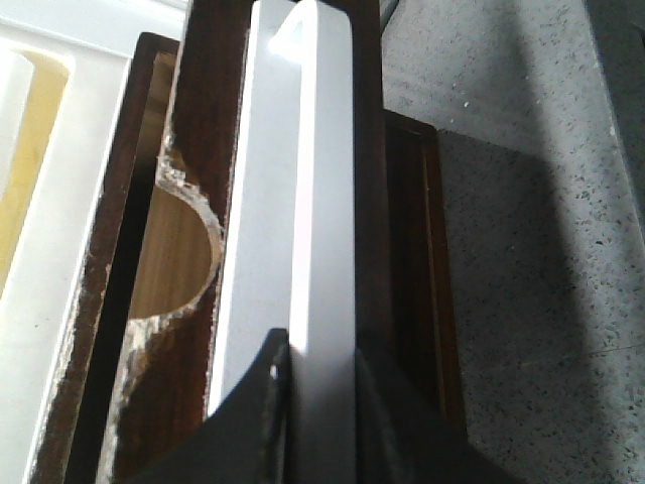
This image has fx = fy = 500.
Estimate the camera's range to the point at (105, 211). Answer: approximately 0.241 m
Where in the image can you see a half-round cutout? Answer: (186, 252)
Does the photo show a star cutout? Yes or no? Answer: no
